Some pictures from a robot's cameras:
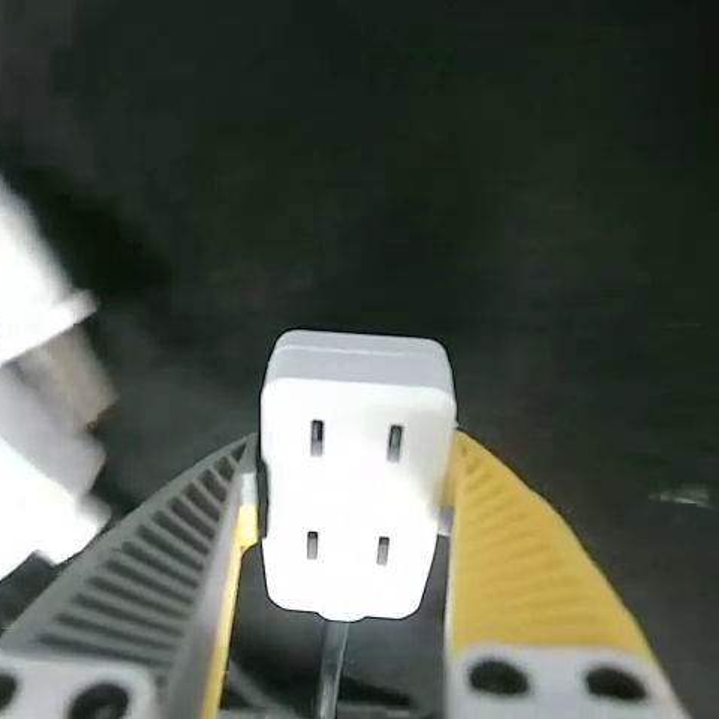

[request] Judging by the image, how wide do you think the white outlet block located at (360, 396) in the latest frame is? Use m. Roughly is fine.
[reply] 0.03
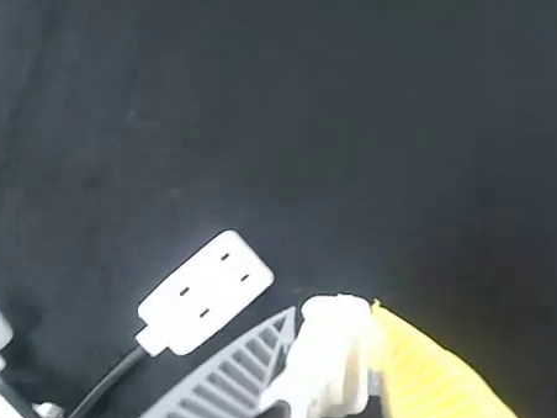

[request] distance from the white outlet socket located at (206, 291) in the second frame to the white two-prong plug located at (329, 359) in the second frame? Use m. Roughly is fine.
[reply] 0.14
